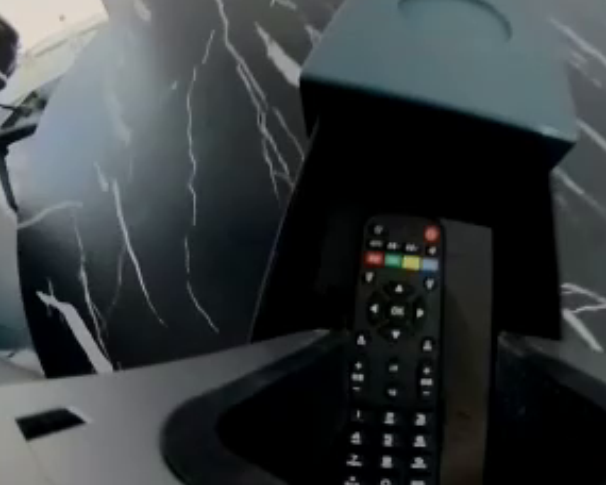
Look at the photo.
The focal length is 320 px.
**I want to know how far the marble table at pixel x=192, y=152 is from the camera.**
around 23.0 cm

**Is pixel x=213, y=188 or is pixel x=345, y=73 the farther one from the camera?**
pixel x=213, y=188

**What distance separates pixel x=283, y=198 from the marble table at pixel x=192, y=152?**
around 7.9 cm

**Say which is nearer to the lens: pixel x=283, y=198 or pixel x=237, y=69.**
pixel x=283, y=198

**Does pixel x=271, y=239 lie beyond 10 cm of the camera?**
yes

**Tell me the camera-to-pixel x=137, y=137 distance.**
around 24.4 cm

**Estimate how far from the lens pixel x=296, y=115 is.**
around 23.0 cm

